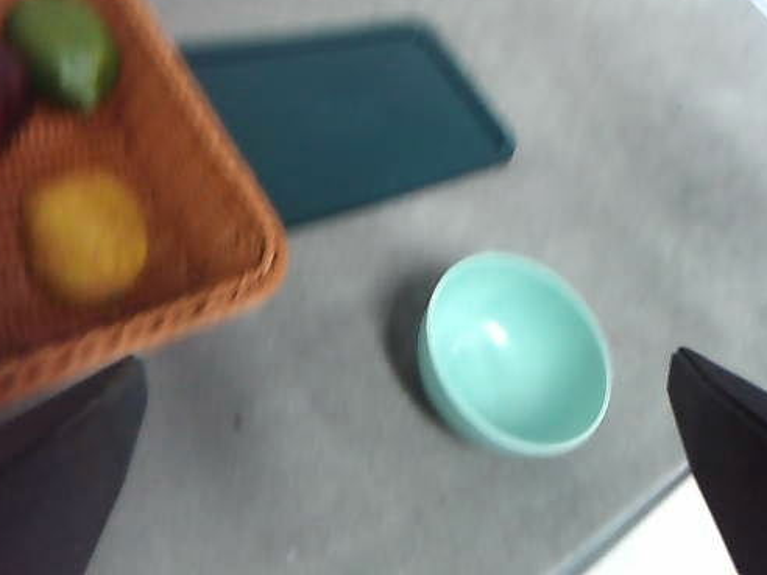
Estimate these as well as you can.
1. quick check: the golden fruit left or right of the tool tip
Left.
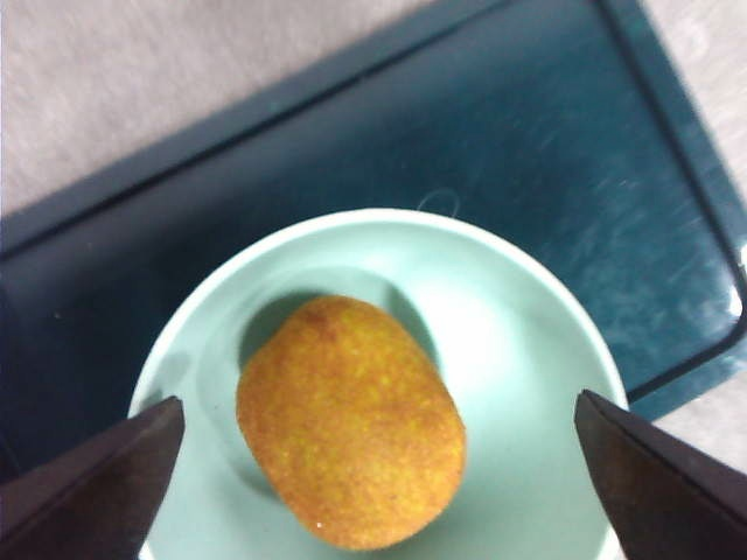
2. quick check: the pale teal bowl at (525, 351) left or right of the tool tip
Right.
